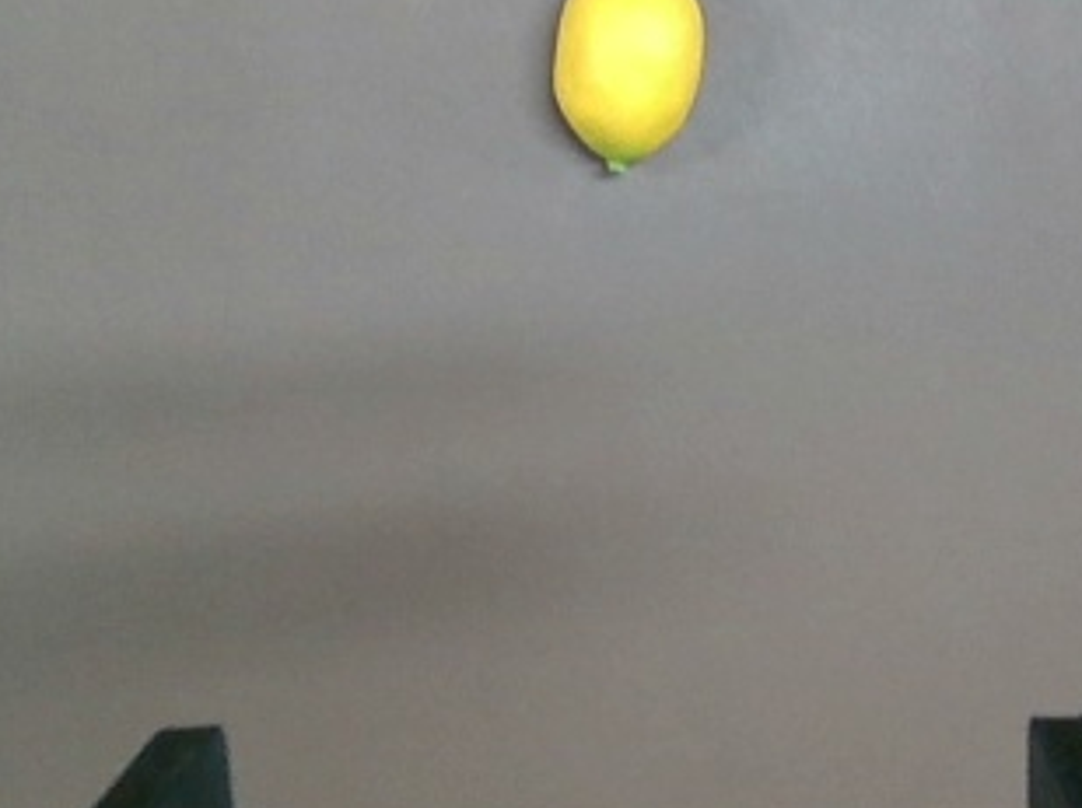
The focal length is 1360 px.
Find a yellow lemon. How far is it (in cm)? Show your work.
Position in the image: (632, 29)
Edge pixels: (555, 61), (702, 61)
Apparent span = 702 - 555 = 147 px
Real span ≈ 6.1 cm
Depth = focal length × real span / apparent span = 1360 × 6.1 / 147 = 56.4 cm
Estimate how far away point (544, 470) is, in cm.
61.6
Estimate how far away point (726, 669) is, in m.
0.63
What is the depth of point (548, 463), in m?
0.62
